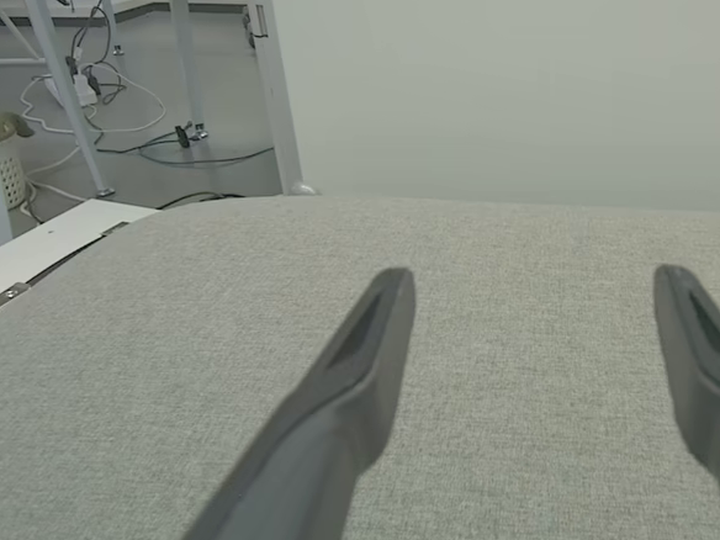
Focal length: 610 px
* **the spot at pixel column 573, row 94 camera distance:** 60.4 cm
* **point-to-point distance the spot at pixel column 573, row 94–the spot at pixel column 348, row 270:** 37.2 cm
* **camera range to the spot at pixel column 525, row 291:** 33.4 cm
